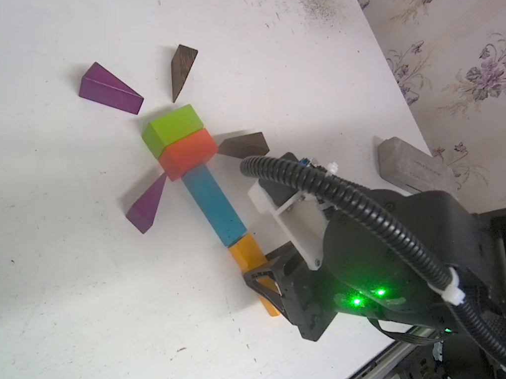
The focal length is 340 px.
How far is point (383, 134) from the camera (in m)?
0.597
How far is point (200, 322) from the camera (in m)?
0.350
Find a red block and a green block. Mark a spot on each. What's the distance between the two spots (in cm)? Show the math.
Red block: at (192, 151), depth: about 36.9 cm
Green block: at (178, 124), depth: about 37.1 cm
Offset across the image: about 3.2 cm
Depth offset = 37.1 - 36.9 = 0.2 cm
Straight-line distance = sqrt(offset across the image^2 + depth offset^2) = sqrt(3.2^2 + 0.2^2) = 3.2 cm
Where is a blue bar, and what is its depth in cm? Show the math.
Position in the image: (198, 180)
Edges: (191, 169), (237, 240)
Span in the image = sqrt((237 - 191)^2 + (240 - 169)^2) = 85 px
True span: about 9.1 cm
Distance = focal length * true span / span in the image = 340 * 9.1 / 85 = 36.4 cm
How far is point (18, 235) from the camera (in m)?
0.296
